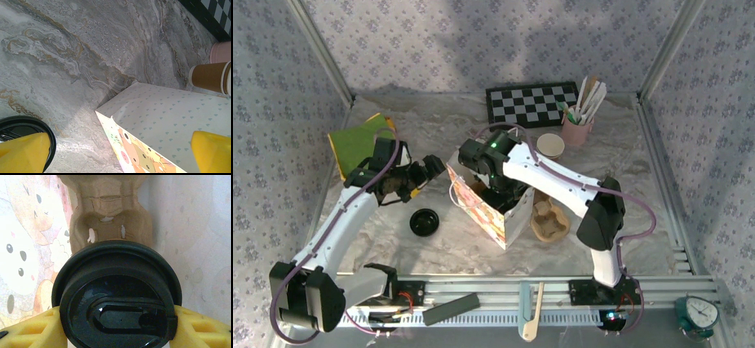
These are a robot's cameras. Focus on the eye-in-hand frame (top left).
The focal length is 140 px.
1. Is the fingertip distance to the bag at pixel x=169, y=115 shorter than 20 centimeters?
yes
